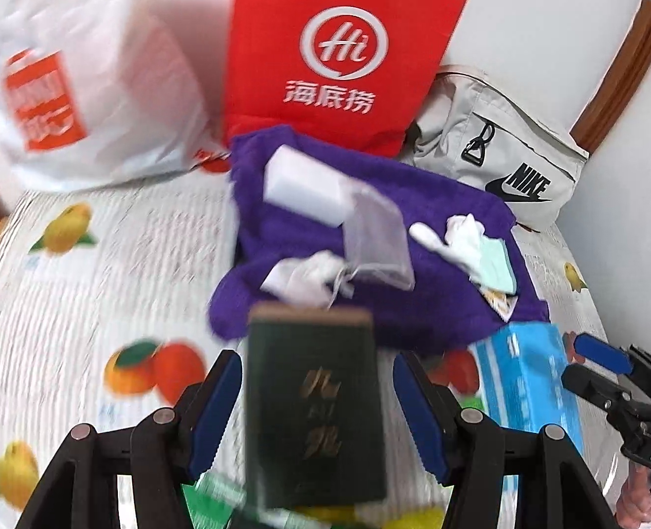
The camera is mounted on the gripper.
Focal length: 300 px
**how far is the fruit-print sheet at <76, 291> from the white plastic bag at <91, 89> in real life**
approx 6.6 in

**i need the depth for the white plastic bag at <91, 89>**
It's roughly 5.8 in from the lens.

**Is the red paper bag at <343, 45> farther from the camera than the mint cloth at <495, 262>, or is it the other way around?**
The mint cloth is deeper.

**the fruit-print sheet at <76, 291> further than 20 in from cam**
no

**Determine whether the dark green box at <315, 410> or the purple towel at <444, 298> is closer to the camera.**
Pretty sure it's the dark green box.

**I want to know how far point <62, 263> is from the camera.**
I'd say 8.0 in.

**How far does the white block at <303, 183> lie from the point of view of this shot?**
It's 10.1 in away.

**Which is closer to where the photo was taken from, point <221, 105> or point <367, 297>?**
Point <367, 297> is in front.

